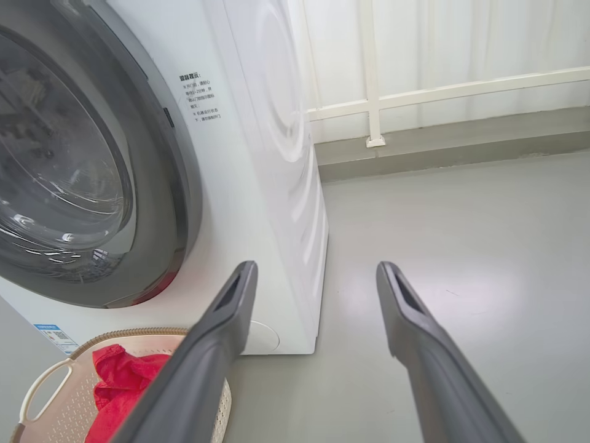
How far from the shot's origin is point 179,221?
1.258 feet

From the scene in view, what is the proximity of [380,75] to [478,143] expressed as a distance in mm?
474

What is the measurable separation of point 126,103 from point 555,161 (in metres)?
1.355

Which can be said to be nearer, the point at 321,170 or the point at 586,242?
the point at 586,242

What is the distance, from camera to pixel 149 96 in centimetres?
31.9

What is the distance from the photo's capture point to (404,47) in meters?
1.190

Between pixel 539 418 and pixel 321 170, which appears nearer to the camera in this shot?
pixel 539 418

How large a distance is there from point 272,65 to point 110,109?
26.2 cm

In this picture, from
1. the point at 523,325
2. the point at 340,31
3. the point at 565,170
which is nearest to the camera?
the point at 523,325

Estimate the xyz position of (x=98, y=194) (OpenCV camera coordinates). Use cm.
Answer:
(-28.4, -3.8, 44.7)

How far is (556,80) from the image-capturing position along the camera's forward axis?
1.114 meters

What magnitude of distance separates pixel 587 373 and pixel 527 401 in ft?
0.402

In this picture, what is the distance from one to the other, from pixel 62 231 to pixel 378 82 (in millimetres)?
1209

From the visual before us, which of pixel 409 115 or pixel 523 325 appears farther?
pixel 409 115

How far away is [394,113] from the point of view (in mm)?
1362

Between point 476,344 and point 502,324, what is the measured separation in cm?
7.8

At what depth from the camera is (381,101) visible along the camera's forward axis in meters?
1.250

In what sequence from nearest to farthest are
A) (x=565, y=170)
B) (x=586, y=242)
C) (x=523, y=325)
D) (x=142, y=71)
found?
(x=142, y=71), (x=523, y=325), (x=586, y=242), (x=565, y=170)

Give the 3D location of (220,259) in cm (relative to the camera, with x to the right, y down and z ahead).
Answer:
(-11.4, 5.9, 46.7)

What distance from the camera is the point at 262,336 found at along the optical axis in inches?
22.29

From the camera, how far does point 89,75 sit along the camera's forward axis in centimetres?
30.7

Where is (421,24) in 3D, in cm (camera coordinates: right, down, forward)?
(46.6, -72.9, 113.9)

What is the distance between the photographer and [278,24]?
543mm
